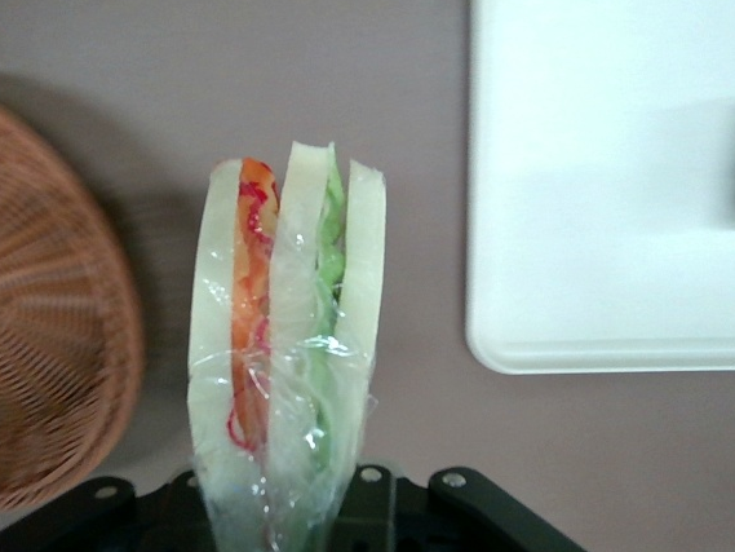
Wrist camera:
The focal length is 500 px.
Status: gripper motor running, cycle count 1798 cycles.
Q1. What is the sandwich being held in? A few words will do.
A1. In a black gripper

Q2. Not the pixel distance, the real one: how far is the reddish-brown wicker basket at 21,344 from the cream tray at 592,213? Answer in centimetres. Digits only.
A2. 39.8

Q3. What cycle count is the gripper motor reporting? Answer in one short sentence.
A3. The reported cycle count is 1798 cycles.

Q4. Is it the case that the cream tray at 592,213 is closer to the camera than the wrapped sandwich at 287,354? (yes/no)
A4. No

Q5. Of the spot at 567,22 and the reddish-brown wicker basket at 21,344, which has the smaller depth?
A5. spot at 567,22

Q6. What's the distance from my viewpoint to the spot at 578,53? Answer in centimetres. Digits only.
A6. 29.2

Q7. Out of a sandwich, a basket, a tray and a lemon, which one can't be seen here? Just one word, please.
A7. Lemon

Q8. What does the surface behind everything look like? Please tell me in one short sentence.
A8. It is a plain, smooth grey surface.

